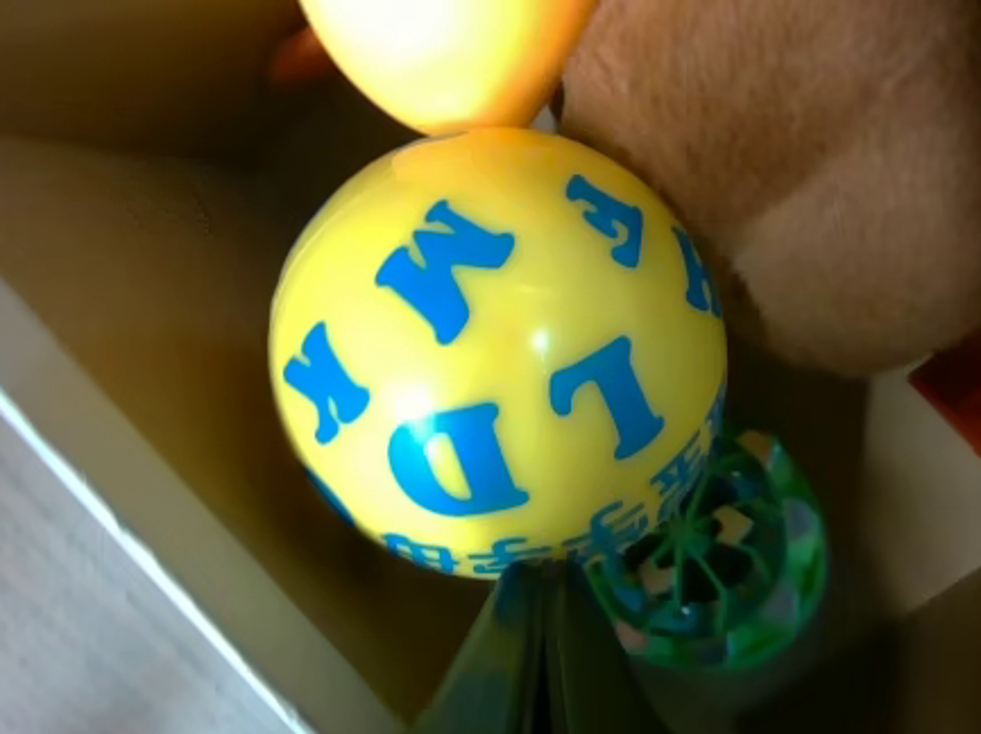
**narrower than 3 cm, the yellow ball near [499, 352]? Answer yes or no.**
no

